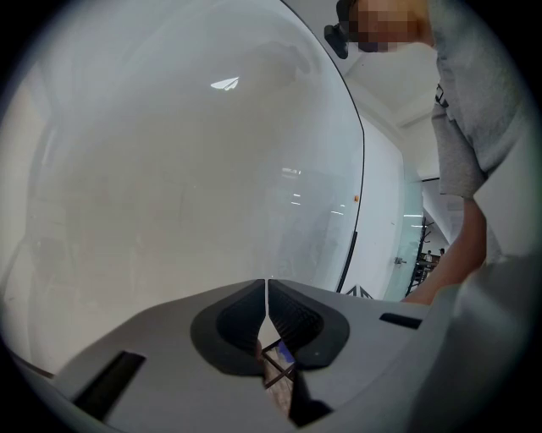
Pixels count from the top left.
Question: Point to the whiteboard, then give the depth in centimeters.
Answer: [186, 168], 9 cm

Question: I'd like the distance from the camera to the point at [342, 214]. Give it in centimeters. No need to be exact.
Answer: 37

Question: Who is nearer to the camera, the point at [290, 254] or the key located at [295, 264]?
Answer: Can't see any key.

